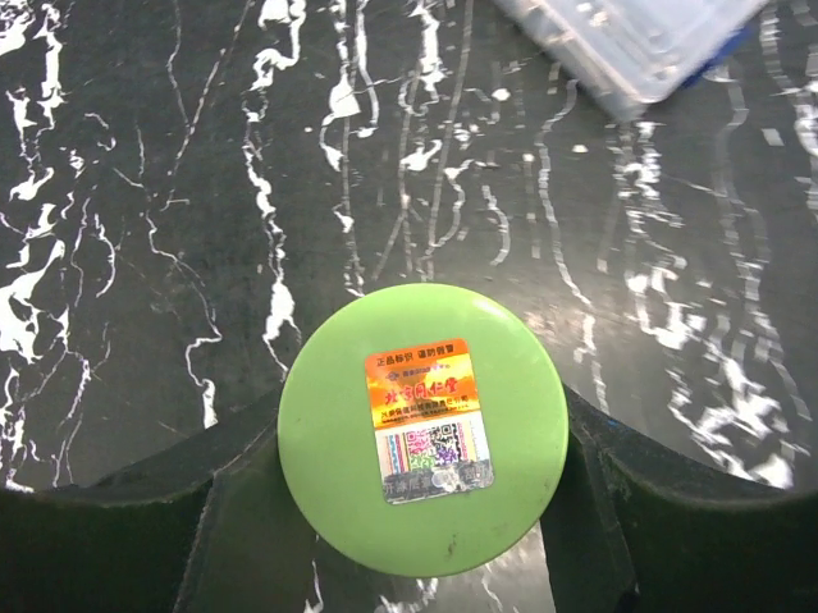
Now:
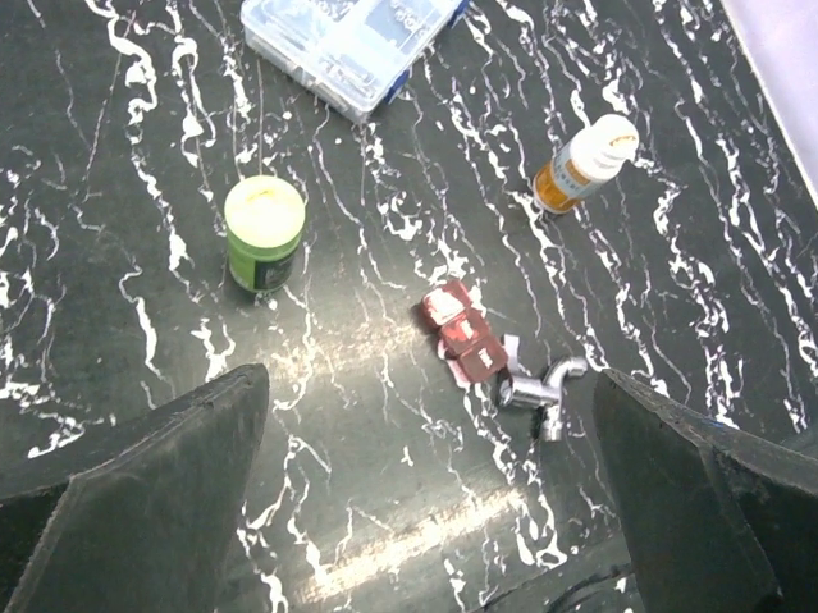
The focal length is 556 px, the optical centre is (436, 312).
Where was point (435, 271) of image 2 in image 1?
[708, 417]
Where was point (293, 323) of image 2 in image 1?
hidden
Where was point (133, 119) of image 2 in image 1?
[258, 82]
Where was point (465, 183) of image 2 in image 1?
[799, 253]
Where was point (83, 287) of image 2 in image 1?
[136, 350]
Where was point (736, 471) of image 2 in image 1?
on the gripper
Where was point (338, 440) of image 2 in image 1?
out of view
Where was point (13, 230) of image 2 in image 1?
[60, 245]
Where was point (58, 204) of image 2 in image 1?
[127, 210]
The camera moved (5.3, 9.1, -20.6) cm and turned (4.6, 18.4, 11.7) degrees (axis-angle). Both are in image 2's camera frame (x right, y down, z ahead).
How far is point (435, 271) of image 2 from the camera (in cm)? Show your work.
Same point in image 1: (708, 417)
Lens distortion: small
With the camera's turn undone = (708, 417) rotated by (-4.6, -18.4, -11.7) degrees = (532, 416)
Parallax in y = 416 - 271 = 145 px
Pixels from centre = 416 - 312 = 104 px
Depth = (focal length * move down - pixels from centre * move ahead) / parallax = (556 * 9.1 - 104 * (-20.6)) / 145 = (5059.6 - (-2142.4)) / 145 = 7202 / 145 = 49.7 cm
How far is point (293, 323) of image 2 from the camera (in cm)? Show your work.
Same point in image 1: hidden, so can't triangulate
Depth ≈ 44.7 cm
